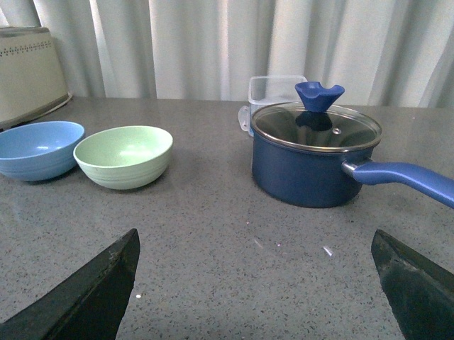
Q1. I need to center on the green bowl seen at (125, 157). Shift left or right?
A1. Left.

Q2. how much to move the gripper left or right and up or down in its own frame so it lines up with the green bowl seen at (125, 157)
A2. Left 174 millimetres, down 137 millimetres.

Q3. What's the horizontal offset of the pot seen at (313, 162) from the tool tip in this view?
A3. Right 90 millimetres.

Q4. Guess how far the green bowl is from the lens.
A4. 456 millimetres.

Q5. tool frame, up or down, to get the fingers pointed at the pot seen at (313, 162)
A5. Down.

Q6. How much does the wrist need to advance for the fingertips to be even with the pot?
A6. 211 millimetres.

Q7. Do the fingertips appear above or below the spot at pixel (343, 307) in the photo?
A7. Above.

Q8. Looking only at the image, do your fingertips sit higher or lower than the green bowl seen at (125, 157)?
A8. Lower.

